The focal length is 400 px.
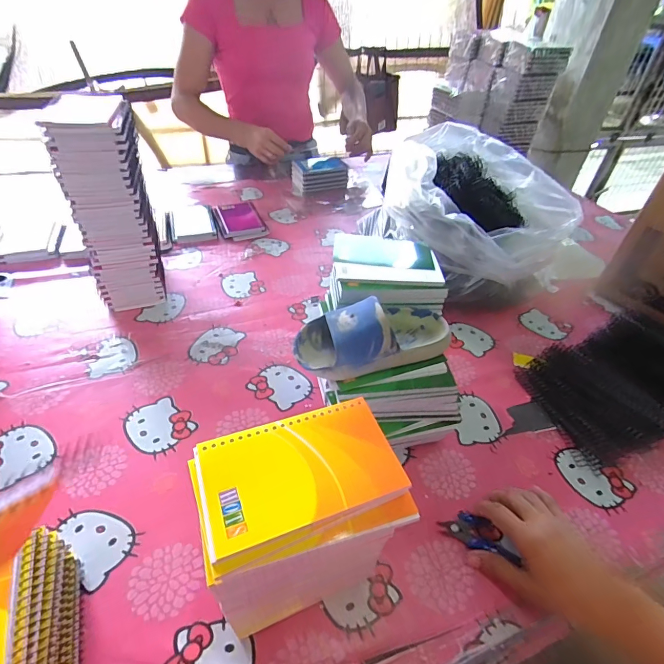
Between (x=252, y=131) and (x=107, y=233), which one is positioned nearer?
(x=107, y=233)

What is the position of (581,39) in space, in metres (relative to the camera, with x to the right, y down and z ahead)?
(1.178, -1.381, 1.873)

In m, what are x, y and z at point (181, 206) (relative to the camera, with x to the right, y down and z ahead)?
(-0.360, -0.300, 0.949)

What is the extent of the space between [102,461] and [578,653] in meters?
0.620

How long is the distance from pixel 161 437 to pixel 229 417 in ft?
0.276

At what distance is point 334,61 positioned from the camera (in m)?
1.253

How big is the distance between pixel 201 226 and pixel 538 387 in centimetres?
72.4

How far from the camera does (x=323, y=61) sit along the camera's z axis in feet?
4.133

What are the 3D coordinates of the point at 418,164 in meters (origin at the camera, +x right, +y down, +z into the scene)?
(0.143, -0.278, 0.656)

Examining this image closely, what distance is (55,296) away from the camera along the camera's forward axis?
68.6 cm

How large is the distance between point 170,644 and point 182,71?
49.50 inches

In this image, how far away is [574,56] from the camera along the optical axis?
1.910m

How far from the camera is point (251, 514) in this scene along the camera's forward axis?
0.823 ft

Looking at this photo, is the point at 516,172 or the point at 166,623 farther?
the point at 516,172

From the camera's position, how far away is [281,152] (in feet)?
3.398

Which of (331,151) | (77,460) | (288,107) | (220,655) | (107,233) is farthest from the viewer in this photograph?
(331,151)

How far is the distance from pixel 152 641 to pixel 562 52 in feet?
4.532

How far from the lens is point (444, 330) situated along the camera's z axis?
45.1cm

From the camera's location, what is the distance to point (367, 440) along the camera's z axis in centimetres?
29.2

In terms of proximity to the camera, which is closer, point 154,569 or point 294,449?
point 294,449

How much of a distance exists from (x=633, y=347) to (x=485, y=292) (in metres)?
0.229

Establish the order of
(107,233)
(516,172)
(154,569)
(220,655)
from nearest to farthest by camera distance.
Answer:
(220,655)
(154,569)
(107,233)
(516,172)

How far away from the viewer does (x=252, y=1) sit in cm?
107.8
